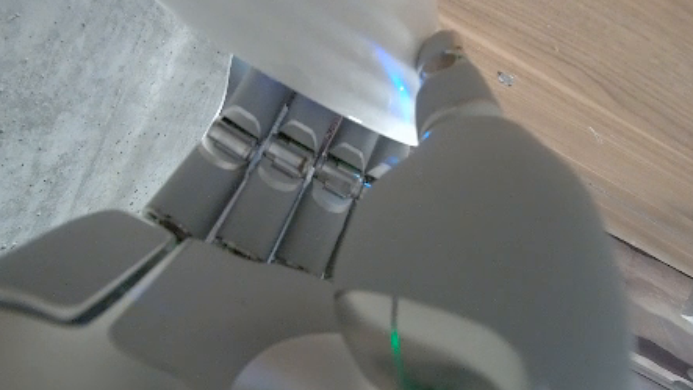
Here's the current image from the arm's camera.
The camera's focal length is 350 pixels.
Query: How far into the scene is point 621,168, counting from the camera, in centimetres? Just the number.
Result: 38.6
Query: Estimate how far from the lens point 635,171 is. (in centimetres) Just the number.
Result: 37.1
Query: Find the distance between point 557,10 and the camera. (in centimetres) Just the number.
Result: 18.9
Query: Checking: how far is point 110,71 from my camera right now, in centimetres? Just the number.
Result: 55.8
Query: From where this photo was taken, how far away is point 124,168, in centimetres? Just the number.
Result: 73.1
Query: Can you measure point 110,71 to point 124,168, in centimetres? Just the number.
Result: 23.6
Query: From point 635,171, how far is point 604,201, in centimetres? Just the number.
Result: 27.1
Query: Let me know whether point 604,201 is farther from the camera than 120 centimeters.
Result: nope
